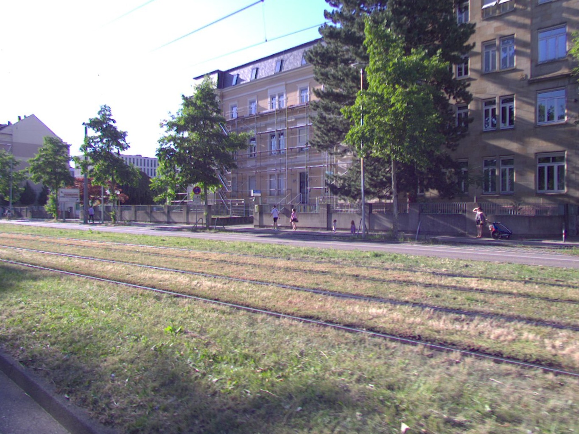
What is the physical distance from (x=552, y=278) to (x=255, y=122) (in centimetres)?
4170

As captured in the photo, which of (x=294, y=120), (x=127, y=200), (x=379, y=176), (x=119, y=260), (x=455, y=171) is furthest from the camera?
(x=127, y=200)

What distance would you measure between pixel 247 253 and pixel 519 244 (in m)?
13.0

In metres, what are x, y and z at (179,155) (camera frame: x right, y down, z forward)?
(-7.67, -4.20, 29.87)

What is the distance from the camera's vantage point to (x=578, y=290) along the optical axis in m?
6.66

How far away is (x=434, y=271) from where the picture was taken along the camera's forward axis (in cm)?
935

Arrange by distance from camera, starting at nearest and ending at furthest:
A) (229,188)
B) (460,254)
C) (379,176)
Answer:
1. (460,254)
2. (379,176)
3. (229,188)

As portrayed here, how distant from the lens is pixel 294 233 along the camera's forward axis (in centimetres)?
2903

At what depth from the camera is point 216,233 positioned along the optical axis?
29865mm

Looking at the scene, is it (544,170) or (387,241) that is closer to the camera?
(387,241)

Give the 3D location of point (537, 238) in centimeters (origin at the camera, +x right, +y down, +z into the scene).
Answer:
(1253, 104, 2091)

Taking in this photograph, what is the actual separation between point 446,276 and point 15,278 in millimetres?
8128

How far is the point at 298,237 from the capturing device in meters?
25.6

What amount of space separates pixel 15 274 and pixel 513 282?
9583mm

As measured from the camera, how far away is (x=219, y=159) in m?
30.3

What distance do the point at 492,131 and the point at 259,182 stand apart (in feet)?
81.8

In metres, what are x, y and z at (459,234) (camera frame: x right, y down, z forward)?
(9.24, 0.91, 22.69)

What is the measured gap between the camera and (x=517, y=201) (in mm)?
28160

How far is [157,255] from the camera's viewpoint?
12201 millimetres

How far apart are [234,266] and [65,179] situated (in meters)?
50.4

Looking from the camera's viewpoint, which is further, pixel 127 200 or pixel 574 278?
pixel 127 200

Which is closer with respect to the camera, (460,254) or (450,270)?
(450,270)

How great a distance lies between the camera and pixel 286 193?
1726 inches
